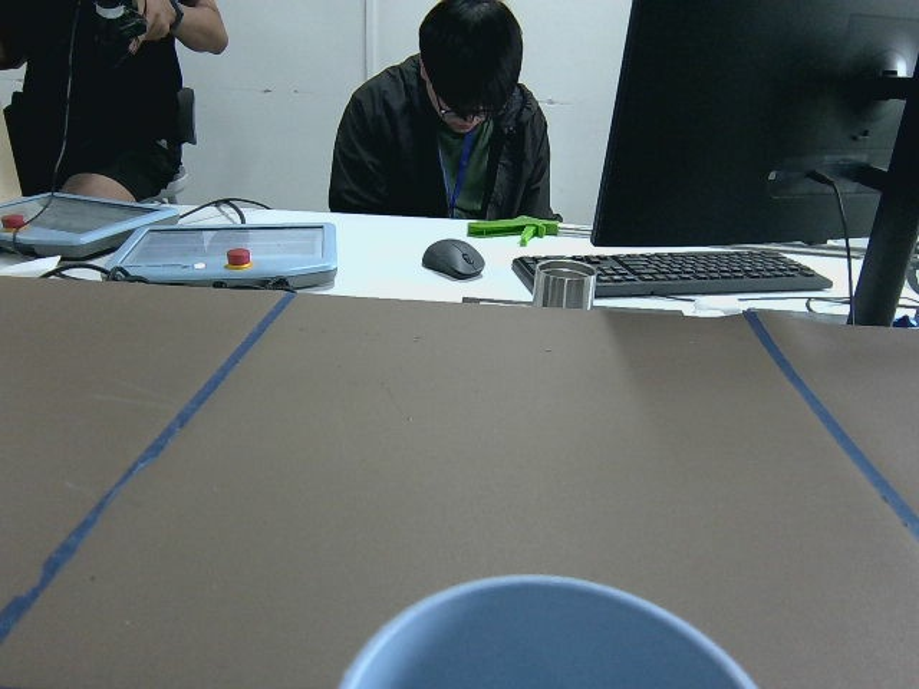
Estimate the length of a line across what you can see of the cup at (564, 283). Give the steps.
True size ≈ 5.5 cm
Edges: (535, 282), (595, 286)
Apparent size = √((595 − 535)² + (286 − 282)²) = 60 px
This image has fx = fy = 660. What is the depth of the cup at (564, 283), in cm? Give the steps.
Depth = focal length × true size / apparent size = 660 × 5.5 / 60 = 60.5 cm
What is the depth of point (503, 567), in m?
0.297
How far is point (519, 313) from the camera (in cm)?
56.9
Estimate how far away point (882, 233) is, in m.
0.631
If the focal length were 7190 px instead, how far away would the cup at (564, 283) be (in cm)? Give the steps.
Depth = focal length × true size / apparent size = 7190 × 5.5 / 60 = 659.1 cm
